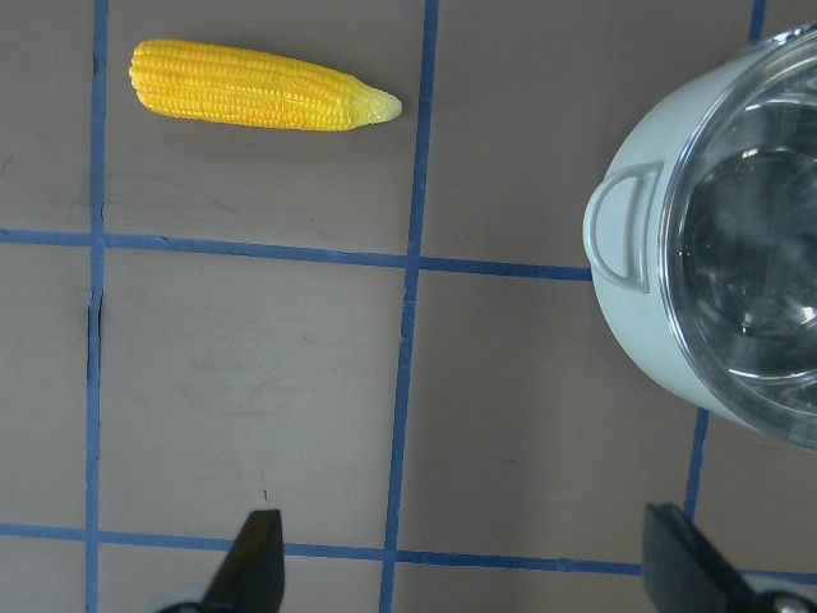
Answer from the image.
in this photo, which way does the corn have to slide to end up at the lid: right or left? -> Right
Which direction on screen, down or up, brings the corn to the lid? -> Down
